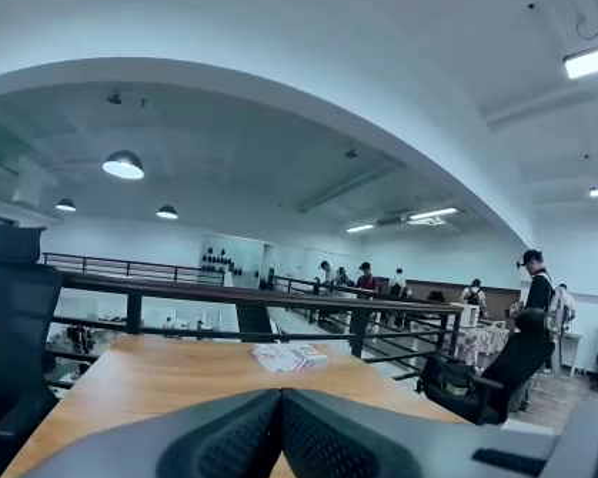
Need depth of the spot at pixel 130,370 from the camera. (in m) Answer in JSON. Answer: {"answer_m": 0.46}
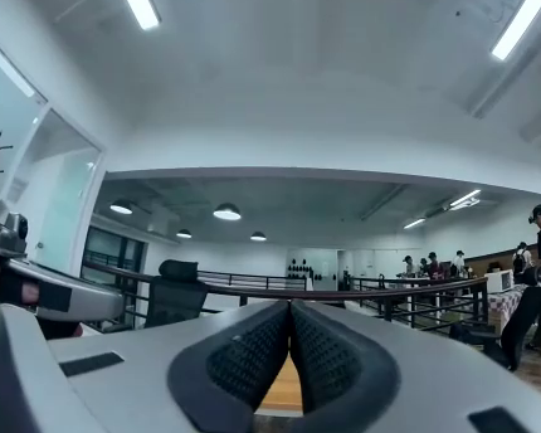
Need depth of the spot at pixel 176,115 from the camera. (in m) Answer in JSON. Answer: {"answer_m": 2.45}
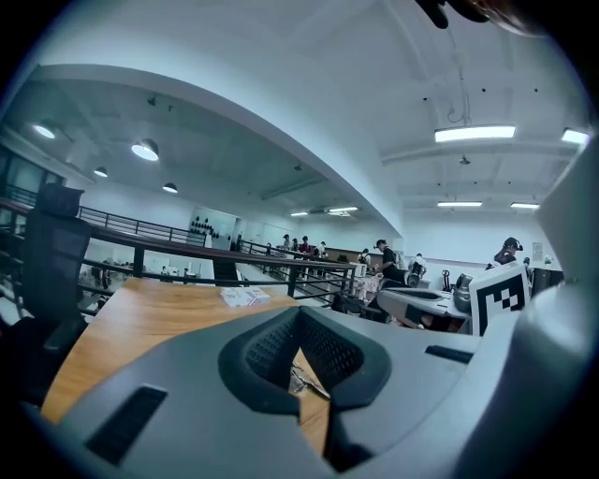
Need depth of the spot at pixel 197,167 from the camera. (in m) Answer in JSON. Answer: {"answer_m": 4.93}
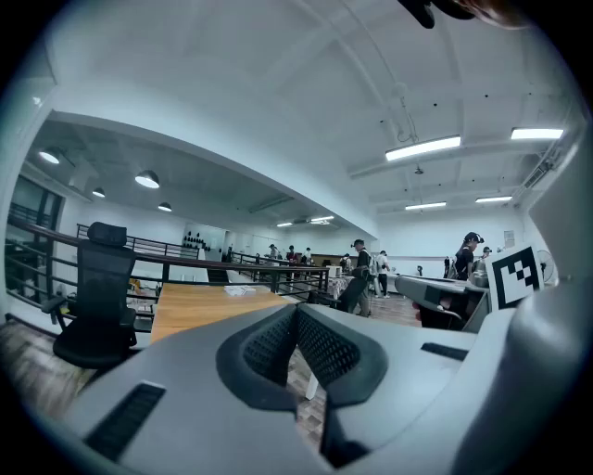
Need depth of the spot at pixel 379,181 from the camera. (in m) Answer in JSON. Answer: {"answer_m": 4.02}
